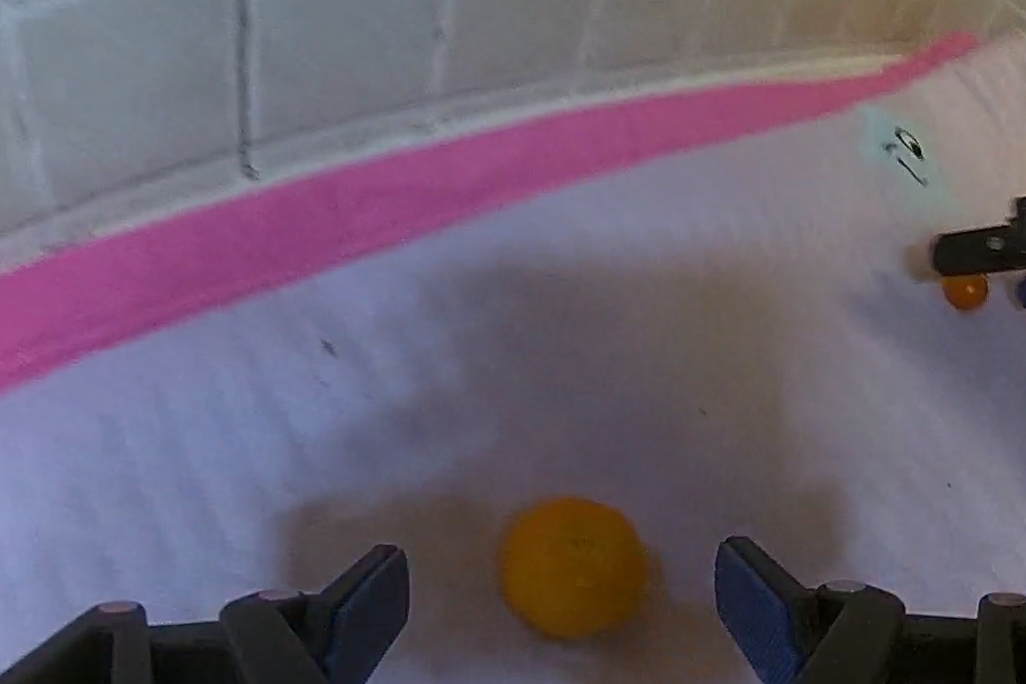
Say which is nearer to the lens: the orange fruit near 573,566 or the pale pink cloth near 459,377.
The orange fruit is nearer.
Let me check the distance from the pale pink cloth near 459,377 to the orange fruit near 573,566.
Close to 7.5 cm.
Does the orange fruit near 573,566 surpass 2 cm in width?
yes
